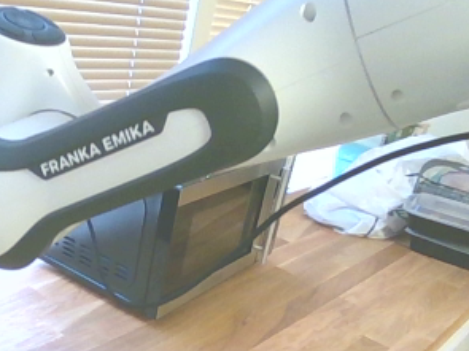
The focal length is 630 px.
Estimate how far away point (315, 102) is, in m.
0.36
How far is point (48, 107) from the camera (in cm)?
49.9
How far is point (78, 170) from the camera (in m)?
0.40
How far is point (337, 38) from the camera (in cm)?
34.4
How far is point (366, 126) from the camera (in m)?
0.37
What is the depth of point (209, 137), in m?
0.36
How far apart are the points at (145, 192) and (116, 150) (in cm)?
3.2
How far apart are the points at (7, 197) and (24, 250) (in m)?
0.04
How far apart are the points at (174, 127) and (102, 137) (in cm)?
4.5
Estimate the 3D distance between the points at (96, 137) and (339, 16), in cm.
15.1
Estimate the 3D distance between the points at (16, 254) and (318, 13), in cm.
24.3
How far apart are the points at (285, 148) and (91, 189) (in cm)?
12.1
